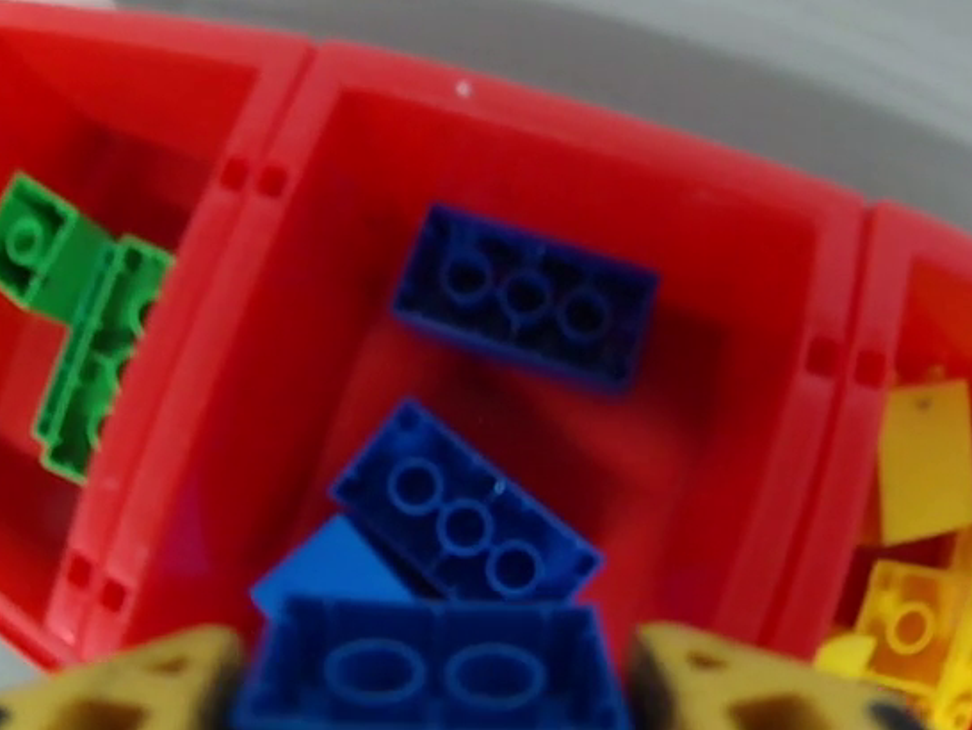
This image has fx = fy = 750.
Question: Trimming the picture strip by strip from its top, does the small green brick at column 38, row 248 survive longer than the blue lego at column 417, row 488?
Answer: No.

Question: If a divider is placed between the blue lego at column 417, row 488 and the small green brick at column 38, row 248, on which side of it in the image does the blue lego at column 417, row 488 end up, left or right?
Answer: Right.

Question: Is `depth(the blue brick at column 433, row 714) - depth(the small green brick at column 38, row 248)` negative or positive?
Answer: Negative.

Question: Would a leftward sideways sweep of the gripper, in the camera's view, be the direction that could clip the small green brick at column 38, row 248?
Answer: Yes.

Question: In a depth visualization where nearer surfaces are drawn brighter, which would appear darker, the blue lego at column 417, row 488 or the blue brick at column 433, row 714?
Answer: The blue lego.

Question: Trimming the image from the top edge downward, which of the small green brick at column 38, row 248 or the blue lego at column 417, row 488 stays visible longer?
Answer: The blue lego.

